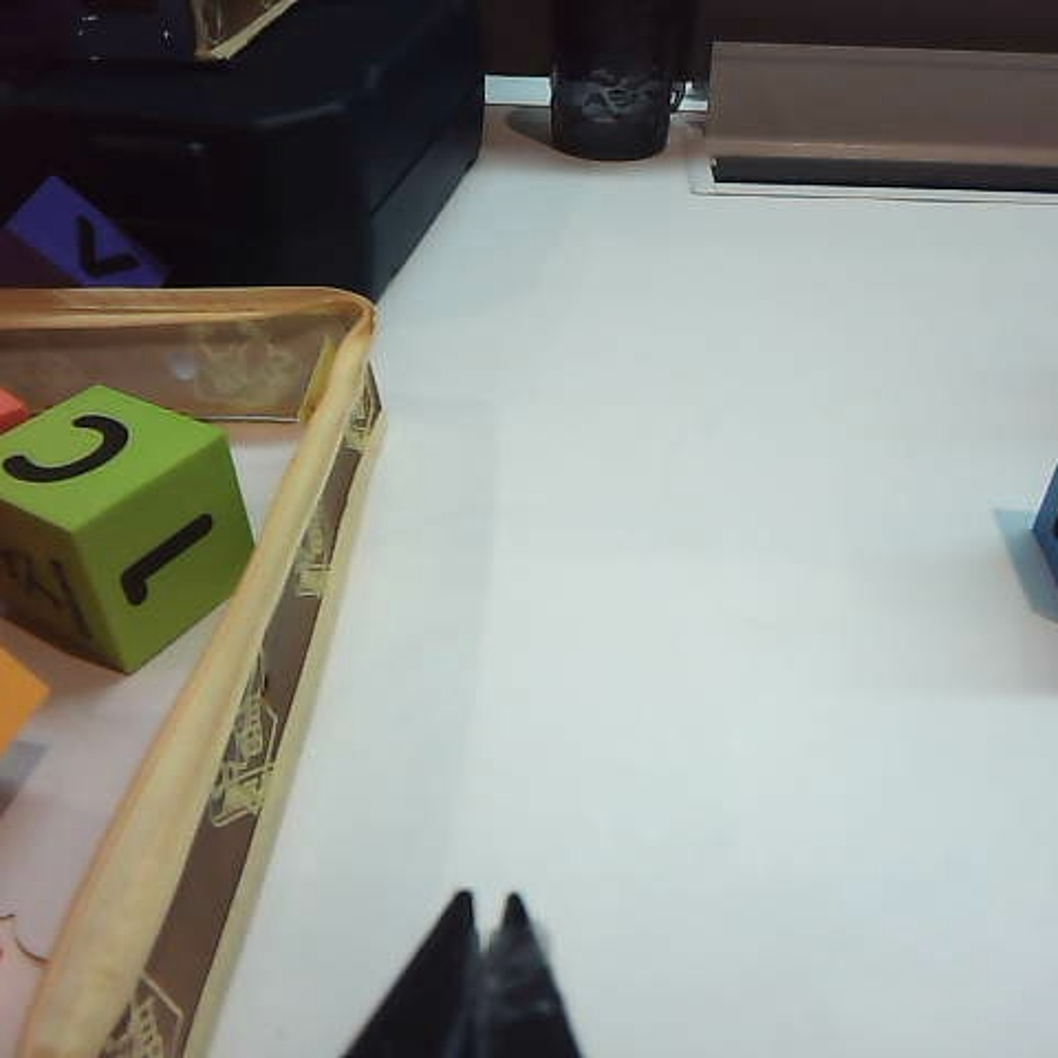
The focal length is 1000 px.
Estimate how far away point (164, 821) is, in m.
0.189
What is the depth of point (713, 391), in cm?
40.6
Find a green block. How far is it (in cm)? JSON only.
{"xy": [106, 512], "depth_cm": 24.8}
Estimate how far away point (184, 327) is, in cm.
34.6
